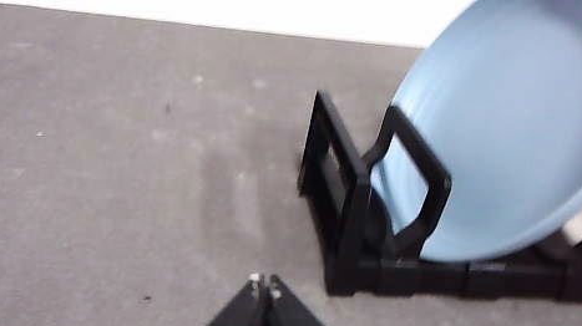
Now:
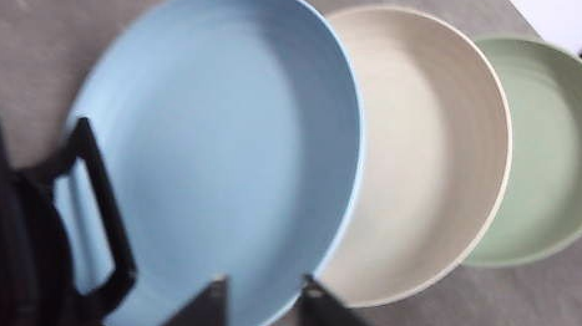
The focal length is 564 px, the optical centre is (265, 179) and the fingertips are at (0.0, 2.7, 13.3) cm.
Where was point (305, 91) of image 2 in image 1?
out of view
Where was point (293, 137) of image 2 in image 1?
out of view
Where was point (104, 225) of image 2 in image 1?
[416, 167]
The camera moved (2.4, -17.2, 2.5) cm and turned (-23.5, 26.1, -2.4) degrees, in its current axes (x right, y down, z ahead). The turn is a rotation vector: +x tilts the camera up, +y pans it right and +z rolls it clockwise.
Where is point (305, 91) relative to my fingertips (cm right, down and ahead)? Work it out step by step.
Same point in image 1: out of view, so can't triangulate
Depth by eye: about 29.3 cm
Right of the camera = (x - centre x) * depth / focal length = (305 - 265) * 29.3 / 564 = 2.1 cm
Down from the camera = (y - centre y) * depth / focal length = (91 - 179) * 29.3 / 564 = -4.6 cm
From the fingertips = (right, down, depth) - fingertips = (2.1, -4.6, 29.3) - (0.0, 2.7, 13.3) = (2.1, -7.3, 16.0) cm
Between the fingers? no
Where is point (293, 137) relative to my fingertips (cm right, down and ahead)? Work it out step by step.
Same point in image 1: out of view, so can't triangulate
Depth by eye: about 29.5 cm
Right of the camera = (x - centre x) * depth / focal length = (293 - 265) * 29.5 / 564 = 1.5 cm
Down from the camera = (y - centre y) * depth / focal length = (137 - 179) * 29.5 / 564 = -2.2 cm
From the fingertips = (right, down, depth) - fingertips = (1.5, -2.2, 29.5) - (0.0, 2.7, 13.3) = (1.5, -4.9, 16.2) cm
Between the fingers? no
